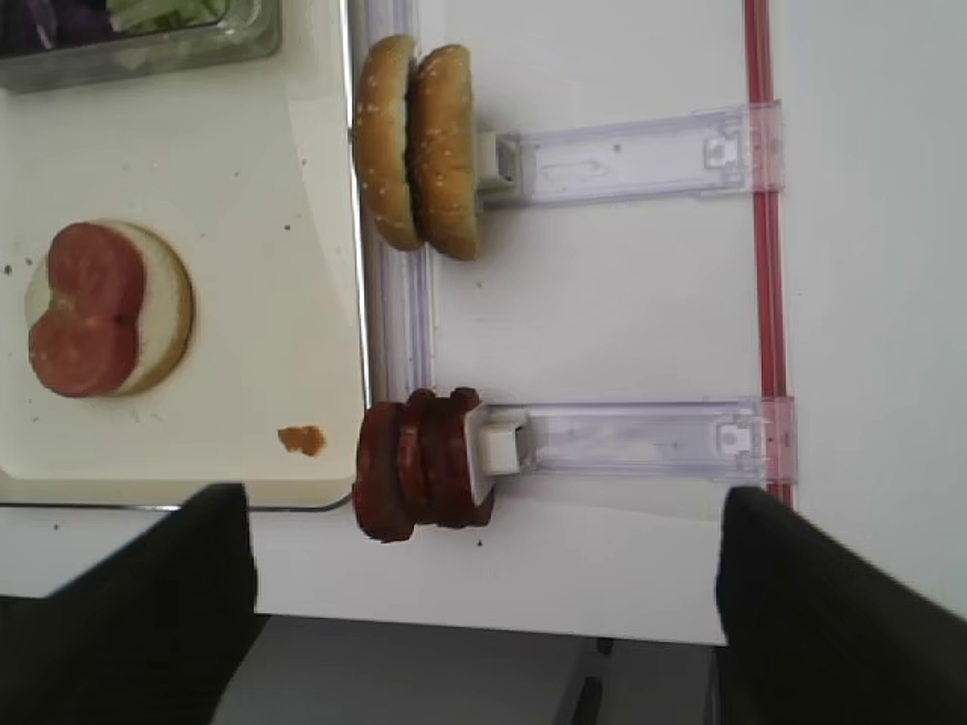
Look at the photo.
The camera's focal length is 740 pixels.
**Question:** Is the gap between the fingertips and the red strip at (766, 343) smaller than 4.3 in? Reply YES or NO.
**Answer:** NO.

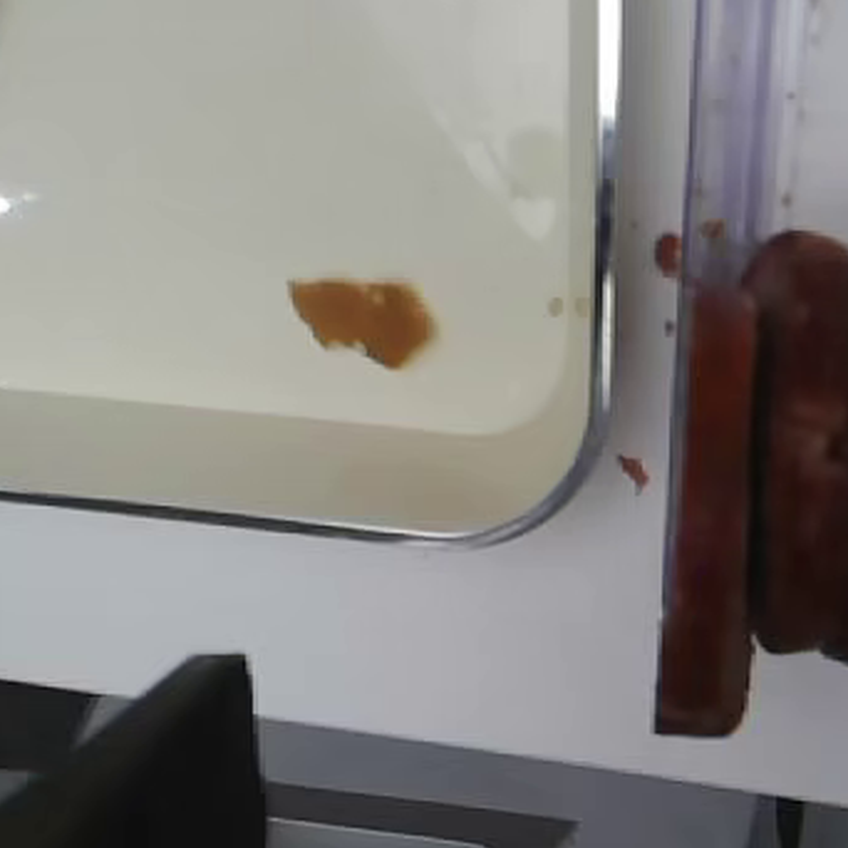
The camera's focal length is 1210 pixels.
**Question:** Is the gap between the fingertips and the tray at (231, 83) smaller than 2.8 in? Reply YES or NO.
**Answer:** NO.

